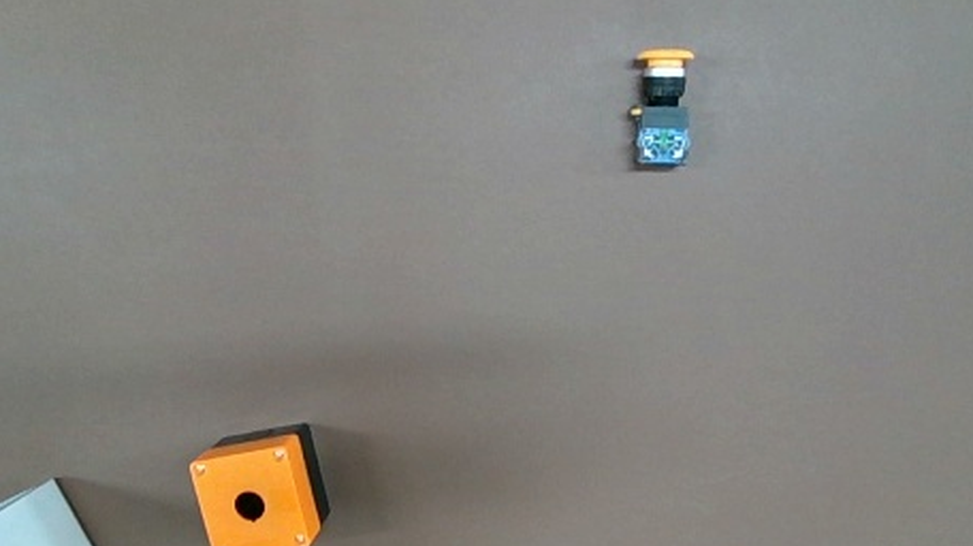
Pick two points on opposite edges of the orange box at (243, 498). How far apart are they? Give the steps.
Real size ≈ 8.6 cm
Edge pixels: (201, 509), (321, 480)
Size in the image = √((321 − 201)² + (509 − 480)²) = 123 px
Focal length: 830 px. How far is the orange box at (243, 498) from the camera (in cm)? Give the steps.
Distance from the camera = focal length × real size ÷ size in the image = 830 × 8.6 ÷ 123 = 58.0 cm
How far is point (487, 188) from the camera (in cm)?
60.1
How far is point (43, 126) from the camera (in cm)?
60.2
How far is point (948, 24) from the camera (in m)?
0.57
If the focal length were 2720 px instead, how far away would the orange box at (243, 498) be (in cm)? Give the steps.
Distance from the camera = focal length × real size ÷ size in the image = 2720 × 8.6 ÷ 123 = 190.2 cm
